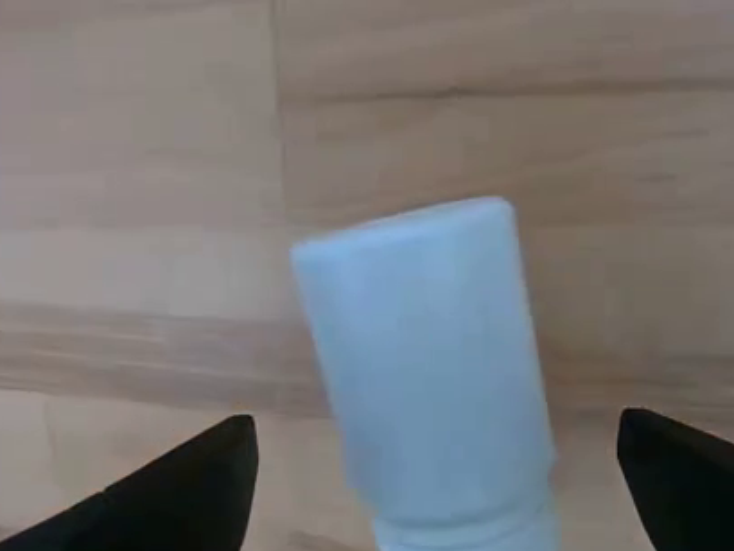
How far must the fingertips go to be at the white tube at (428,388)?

1.2 cm

